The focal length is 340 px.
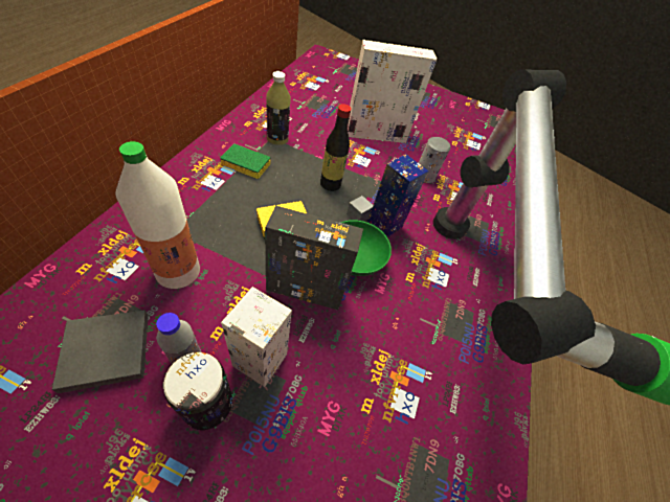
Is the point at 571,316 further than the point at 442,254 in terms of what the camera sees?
No

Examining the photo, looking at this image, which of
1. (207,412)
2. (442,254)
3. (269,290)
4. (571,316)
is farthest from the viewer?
(442,254)

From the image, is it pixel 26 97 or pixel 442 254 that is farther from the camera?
pixel 442 254

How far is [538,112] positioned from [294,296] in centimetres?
55.1

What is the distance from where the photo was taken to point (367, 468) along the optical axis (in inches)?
22.05

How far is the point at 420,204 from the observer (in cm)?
96.9

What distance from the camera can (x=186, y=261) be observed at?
660 millimetres

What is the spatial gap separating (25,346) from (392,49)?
1.042 metres

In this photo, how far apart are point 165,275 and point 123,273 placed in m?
0.117

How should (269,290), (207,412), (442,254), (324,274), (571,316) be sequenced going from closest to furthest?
(571,316)
(207,412)
(324,274)
(269,290)
(442,254)

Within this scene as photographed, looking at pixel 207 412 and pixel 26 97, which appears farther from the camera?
pixel 26 97

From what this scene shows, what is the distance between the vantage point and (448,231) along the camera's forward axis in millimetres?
883

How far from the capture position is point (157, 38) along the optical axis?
33.36 inches

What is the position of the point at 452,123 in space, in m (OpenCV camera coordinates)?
(0.435, -0.470, 1.264)

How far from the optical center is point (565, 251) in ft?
7.188

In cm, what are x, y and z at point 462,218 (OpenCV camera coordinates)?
(32.1, -8.3, 86.4)

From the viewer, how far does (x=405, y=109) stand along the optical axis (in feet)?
3.423

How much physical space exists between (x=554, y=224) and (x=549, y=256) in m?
0.055

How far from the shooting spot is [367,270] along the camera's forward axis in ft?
2.589

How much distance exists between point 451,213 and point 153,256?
0.681m

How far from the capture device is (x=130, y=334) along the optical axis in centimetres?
60.9

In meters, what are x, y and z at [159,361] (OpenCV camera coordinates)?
(-0.313, 0.197, 0.611)

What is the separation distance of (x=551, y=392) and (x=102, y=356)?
180.1 cm
